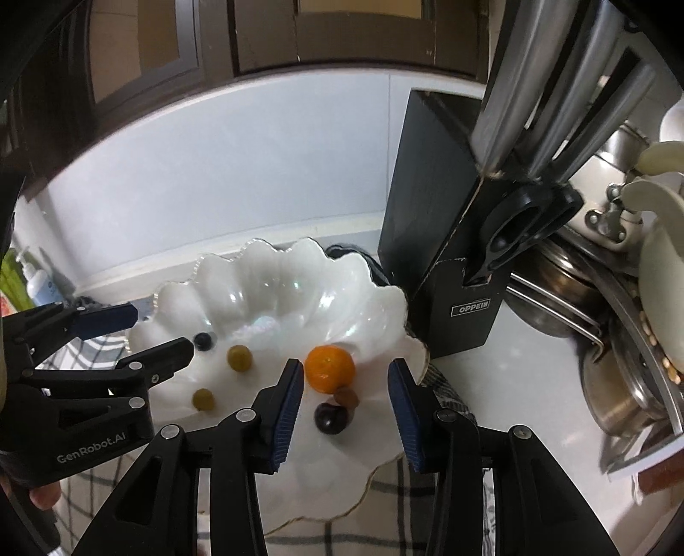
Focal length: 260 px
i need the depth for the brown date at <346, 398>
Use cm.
20.1
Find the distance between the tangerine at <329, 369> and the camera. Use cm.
21.3
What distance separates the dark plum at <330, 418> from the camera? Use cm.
19.5
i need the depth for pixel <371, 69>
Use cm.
22.0
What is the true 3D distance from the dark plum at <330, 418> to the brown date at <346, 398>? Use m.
0.021
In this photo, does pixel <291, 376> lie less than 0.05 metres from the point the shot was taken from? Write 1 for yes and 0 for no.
0
